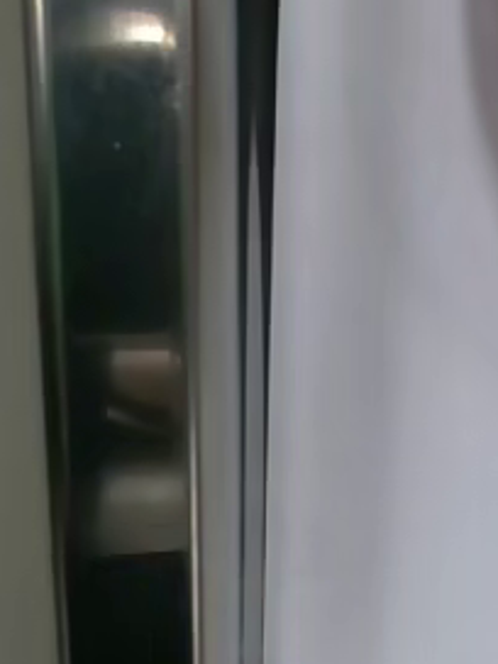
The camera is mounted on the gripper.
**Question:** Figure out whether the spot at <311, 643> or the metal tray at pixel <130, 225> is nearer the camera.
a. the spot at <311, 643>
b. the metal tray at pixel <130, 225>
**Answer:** b

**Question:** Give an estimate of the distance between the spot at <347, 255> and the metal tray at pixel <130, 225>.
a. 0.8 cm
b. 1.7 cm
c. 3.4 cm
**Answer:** c

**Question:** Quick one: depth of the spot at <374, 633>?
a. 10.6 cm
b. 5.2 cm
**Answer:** a

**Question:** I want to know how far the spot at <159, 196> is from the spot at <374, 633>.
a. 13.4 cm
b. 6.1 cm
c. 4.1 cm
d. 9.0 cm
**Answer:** b

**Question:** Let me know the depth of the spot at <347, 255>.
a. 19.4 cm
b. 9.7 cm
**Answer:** b

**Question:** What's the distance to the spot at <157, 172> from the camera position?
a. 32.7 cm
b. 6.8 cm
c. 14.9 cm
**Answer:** b

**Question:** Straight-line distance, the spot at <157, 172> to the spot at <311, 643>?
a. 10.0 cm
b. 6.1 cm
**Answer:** b

